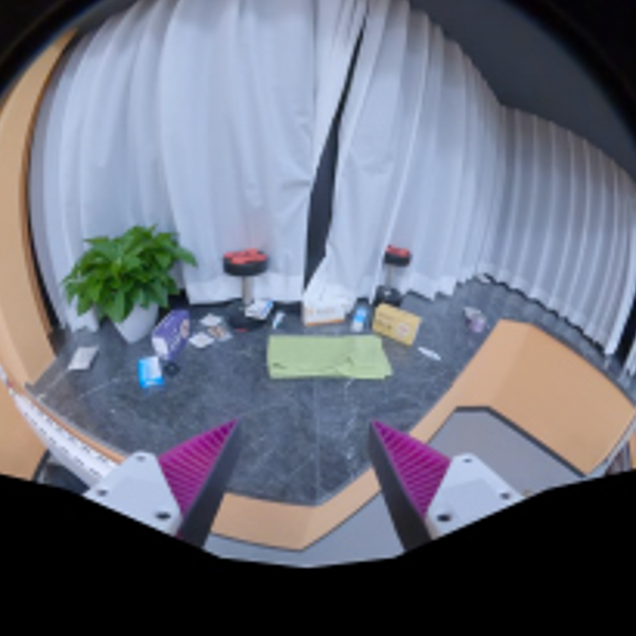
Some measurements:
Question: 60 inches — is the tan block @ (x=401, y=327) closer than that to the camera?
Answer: yes

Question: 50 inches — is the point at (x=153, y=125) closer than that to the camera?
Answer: yes

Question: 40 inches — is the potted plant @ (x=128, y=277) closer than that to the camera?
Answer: yes

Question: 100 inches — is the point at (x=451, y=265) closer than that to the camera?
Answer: yes

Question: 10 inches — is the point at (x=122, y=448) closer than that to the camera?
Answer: no

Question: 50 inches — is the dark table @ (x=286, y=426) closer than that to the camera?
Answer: yes

